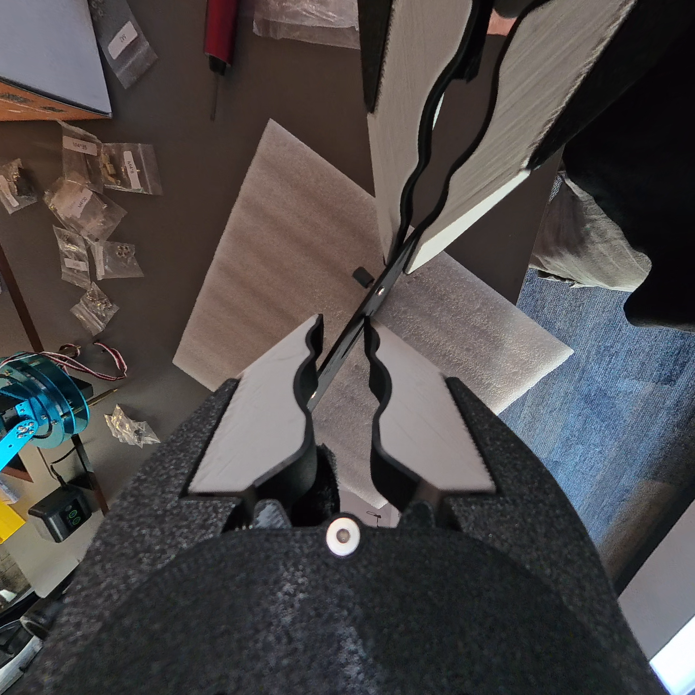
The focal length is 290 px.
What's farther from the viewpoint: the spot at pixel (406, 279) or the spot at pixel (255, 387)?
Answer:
spot at pixel (406, 279)
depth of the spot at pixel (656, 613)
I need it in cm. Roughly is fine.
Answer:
141
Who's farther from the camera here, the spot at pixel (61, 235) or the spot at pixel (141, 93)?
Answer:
spot at pixel (61, 235)
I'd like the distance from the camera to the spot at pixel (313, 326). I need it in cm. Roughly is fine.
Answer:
12
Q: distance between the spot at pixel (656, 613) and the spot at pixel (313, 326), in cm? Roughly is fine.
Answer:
237
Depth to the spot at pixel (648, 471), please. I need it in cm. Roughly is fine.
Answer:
138
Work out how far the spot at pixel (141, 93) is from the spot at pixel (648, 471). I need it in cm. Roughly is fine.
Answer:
212
